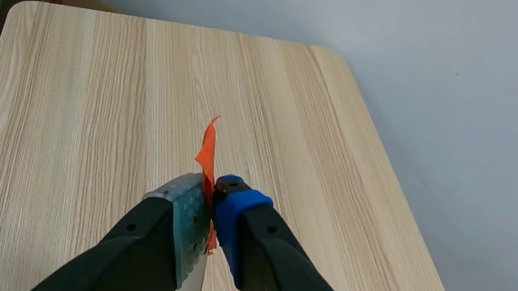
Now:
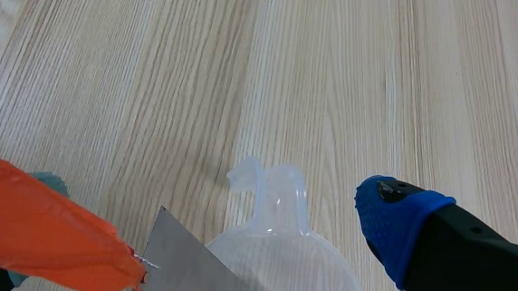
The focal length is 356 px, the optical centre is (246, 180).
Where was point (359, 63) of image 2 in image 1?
[226, 163]
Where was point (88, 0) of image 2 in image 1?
[30, 180]
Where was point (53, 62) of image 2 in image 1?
[14, 228]
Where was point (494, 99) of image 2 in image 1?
[336, 156]
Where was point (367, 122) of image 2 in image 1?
hidden
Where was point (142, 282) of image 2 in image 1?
moved
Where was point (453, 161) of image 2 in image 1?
[310, 211]
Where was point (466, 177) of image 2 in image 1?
[322, 219]
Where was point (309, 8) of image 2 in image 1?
[184, 136]
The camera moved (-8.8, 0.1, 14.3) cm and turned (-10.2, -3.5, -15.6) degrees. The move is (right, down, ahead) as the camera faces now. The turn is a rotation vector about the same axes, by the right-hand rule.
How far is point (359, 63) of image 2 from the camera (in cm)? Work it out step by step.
Match in image 1: (226, 163)
Lens distortion: small
With the camera's turn undone = (226, 163) rotated by (10.2, 3.5, 15.6) degrees = (262, 97)
Disparity in x = 262 − 359 = -97 px
Pixels from centre = 262 − 246 = 16 px
Depth = (focal length × move right − pixels from centre × move ahead) / disparity = (356 × (-8.8) − 16 × 14.3) / (-97) = (-3132.8 − 228.8) / (-97) = -3361.6 / (-97) = 34.7 cm
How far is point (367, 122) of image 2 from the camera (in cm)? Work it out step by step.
Match in image 1: hidden, so can't triangulate
Depth ≈ 32.1 cm
